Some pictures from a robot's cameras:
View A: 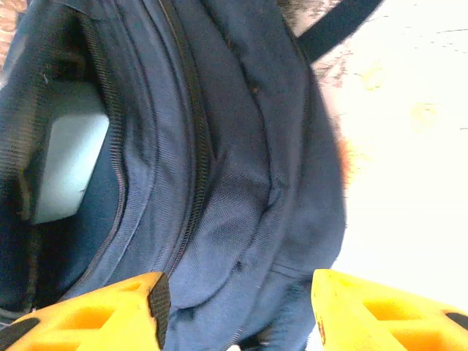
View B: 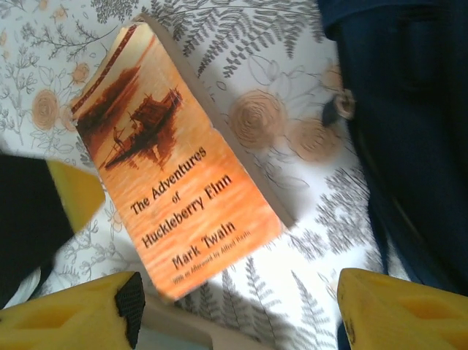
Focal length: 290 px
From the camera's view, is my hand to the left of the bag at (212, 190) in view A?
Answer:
no
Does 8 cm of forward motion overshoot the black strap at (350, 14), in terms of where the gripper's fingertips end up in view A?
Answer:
no
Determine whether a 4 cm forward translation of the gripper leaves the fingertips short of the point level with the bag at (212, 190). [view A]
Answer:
yes
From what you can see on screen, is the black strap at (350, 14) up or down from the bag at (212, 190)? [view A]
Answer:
up
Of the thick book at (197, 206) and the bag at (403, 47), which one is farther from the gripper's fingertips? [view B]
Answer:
the bag
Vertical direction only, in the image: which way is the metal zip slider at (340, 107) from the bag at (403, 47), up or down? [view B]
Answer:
down
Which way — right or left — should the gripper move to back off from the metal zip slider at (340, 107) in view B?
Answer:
left
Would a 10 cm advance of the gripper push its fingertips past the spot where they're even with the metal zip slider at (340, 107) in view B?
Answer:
yes
